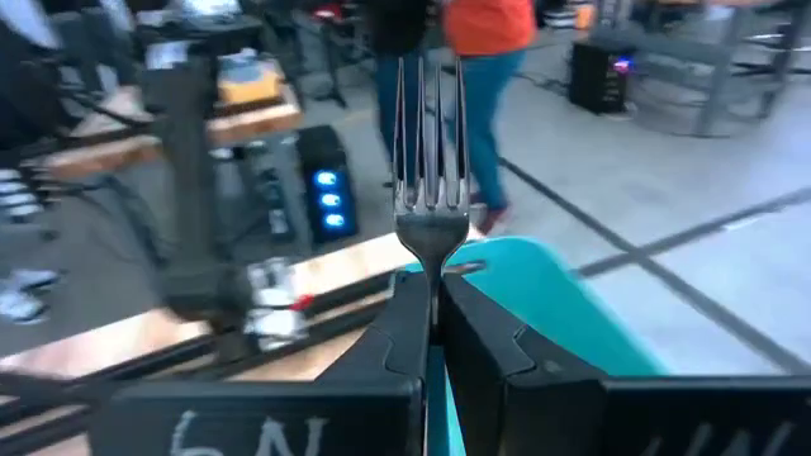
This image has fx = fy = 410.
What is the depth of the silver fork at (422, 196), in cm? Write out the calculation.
Physical size ≈ 2.1 cm
Opposite edges: (394, 196), (468, 196)
Apparent size = 468 − 394 = 74 px
Distance = focal length × physical size / apparent size = 410 × 2.1 / 74 = 11.6 cm
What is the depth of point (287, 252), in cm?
179.0
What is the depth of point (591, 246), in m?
1.970
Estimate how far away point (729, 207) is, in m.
2.116
